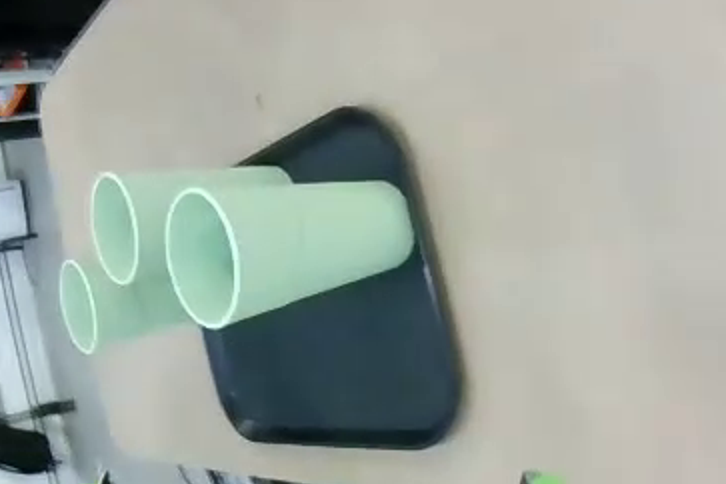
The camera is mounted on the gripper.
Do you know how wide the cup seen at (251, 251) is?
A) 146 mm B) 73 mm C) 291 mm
B) 73 mm
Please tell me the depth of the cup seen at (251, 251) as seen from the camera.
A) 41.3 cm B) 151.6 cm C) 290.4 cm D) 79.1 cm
A) 41.3 cm
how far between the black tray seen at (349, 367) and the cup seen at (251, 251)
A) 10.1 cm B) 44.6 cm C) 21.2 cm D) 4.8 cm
C) 21.2 cm
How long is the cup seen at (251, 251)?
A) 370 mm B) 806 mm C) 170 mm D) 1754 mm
C) 170 mm
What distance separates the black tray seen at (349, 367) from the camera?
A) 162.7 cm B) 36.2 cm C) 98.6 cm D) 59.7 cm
D) 59.7 cm
